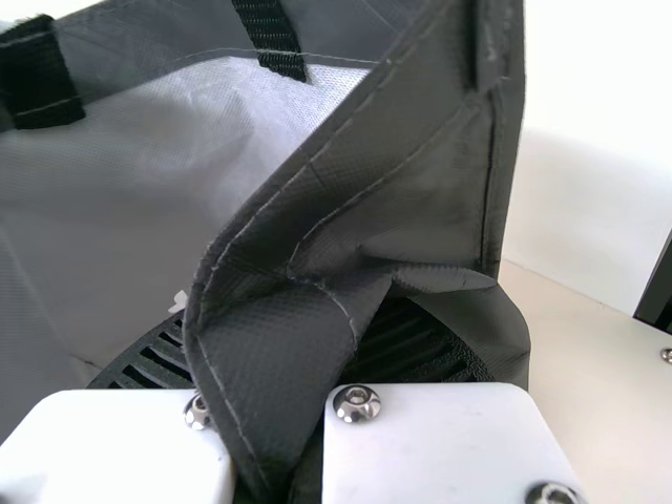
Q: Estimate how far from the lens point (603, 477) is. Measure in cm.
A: 30.8 centimetres
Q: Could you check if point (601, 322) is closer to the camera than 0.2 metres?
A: no
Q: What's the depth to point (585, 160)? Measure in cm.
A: 28.2 centimetres
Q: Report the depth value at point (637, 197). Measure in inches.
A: 10.8 inches
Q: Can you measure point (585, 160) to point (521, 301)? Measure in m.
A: 0.171 metres
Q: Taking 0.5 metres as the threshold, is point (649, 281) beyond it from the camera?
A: no
